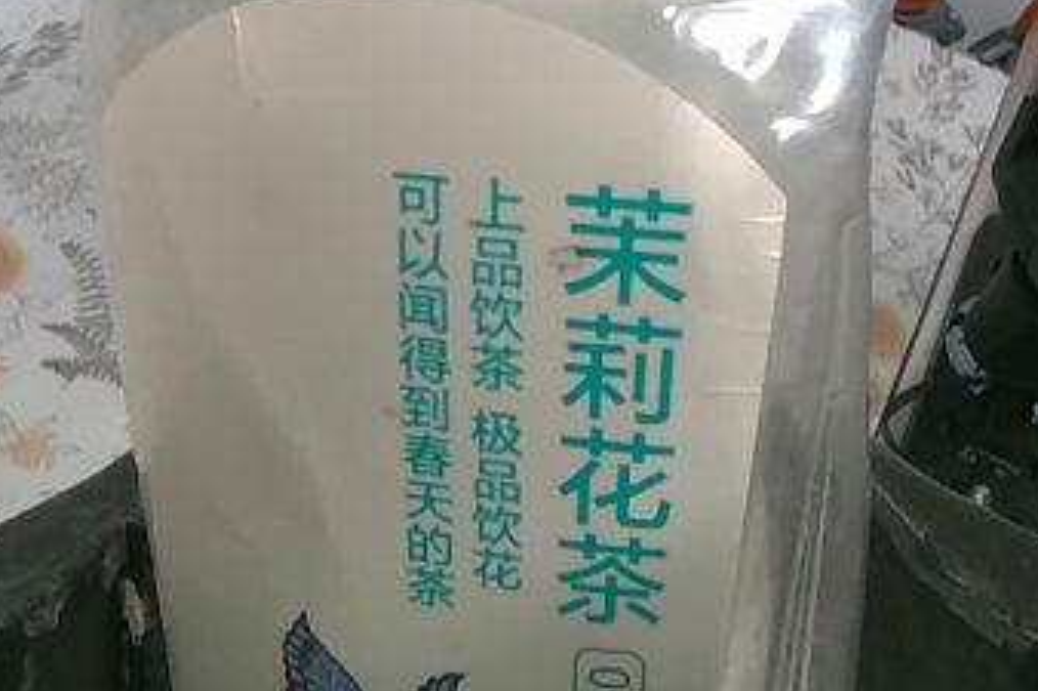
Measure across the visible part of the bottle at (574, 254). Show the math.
Actual size ~ 4.8 cm
Edges: (112, 254), (867, 254)
Apparent size = 867 - 112 = 755 px
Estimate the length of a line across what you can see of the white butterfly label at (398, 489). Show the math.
Actual size ~ 4.2 cm
Edges: (148, 489), (747, 489)
Apparent size = 747 - 148 = 599 px
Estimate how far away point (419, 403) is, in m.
0.072
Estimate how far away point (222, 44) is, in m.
0.068
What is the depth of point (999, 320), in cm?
53.3
